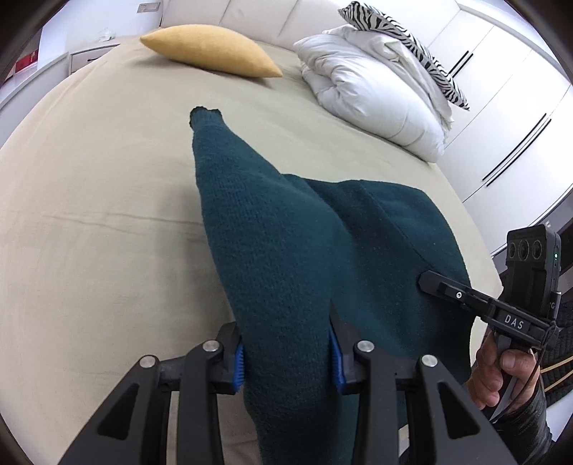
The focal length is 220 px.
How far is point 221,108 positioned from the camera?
12.67 inches

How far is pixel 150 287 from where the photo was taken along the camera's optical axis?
5.81 inches

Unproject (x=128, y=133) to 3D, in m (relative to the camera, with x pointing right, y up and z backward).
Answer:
(-0.215, 0.151, -0.207)

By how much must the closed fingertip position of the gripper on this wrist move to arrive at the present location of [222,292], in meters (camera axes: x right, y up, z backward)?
(-0.054, -0.005, -0.044)

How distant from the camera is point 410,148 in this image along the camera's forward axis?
66.8 centimetres

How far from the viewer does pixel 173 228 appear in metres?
0.18

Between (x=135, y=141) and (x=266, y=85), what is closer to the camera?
(x=135, y=141)

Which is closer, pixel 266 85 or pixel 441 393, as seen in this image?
pixel 441 393

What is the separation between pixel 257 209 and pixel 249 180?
17 millimetres

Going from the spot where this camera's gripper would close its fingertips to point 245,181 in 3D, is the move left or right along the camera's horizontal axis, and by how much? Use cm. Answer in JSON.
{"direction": "left", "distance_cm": 2.0}

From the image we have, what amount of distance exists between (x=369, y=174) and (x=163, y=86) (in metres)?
0.47

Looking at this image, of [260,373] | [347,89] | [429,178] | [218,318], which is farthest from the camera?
[429,178]

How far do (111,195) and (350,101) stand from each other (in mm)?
580

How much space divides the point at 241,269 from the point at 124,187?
18.7cm

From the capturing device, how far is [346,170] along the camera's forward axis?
1.252 ft

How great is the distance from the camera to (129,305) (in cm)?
13.2

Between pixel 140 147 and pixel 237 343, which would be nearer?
pixel 237 343

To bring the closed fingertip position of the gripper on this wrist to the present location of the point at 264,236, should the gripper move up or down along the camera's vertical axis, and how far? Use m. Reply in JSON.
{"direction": "up", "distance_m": 0.038}

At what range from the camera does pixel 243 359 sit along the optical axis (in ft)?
0.26

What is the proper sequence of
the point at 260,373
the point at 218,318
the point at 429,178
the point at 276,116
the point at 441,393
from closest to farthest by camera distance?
the point at 441,393, the point at 260,373, the point at 218,318, the point at 276,116, the point at 429,178

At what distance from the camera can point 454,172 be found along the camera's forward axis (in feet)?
4.36

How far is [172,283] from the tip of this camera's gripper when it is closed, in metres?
0.10

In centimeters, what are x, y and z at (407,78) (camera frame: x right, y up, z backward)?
(37.2, 51.9, -45.0)

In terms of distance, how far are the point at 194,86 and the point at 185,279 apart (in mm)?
408

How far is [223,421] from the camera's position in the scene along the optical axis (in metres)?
0.12

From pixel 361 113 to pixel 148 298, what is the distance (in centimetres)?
61.9

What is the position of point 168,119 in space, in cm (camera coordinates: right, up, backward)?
(-17.9, 18.8, -25.1)
